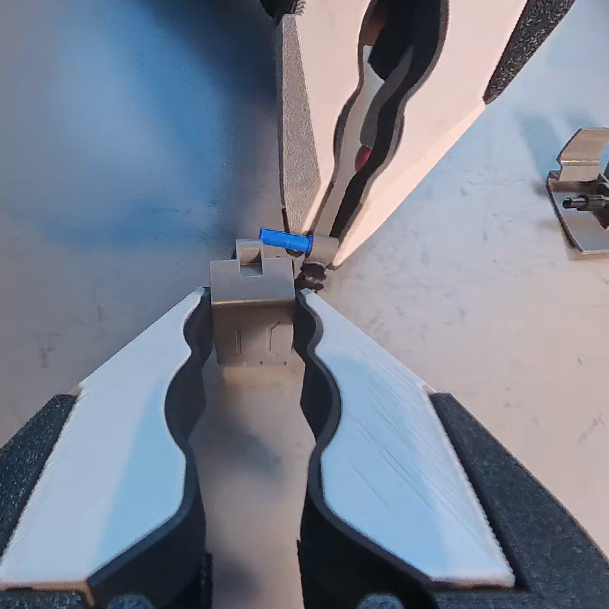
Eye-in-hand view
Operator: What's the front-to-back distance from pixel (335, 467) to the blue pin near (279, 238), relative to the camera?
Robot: 0.072m
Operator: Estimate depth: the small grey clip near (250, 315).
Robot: 0.140m
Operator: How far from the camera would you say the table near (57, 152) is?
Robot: 0.184m
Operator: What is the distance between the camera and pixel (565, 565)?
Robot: 0.066m
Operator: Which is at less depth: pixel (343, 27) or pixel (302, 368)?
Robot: pixel (343, 27)
